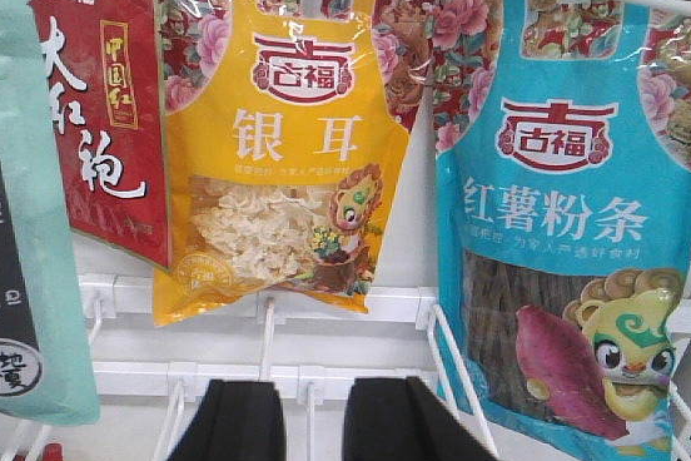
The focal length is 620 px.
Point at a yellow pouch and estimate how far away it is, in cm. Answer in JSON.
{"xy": [287, 149], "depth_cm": 41.2}
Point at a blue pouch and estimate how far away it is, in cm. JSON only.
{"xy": [568, 213], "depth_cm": 41.4}
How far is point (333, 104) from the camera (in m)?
0.41
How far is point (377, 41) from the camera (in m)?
0.41
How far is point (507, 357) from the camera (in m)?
0.49
